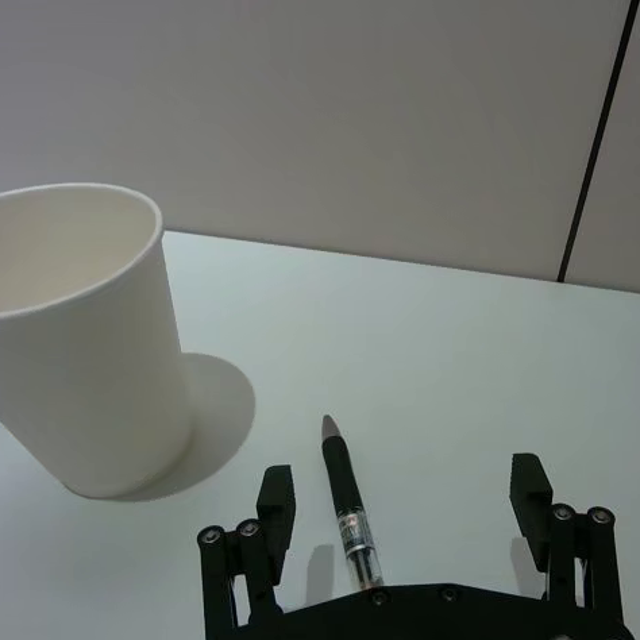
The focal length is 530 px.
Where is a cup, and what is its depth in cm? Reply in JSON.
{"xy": [70, 342], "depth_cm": 17.0}
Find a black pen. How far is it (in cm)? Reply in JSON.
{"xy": [361, 556], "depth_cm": 21.1}
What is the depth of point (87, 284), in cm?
23.4
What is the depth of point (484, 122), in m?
0.30
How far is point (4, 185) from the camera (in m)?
0.42
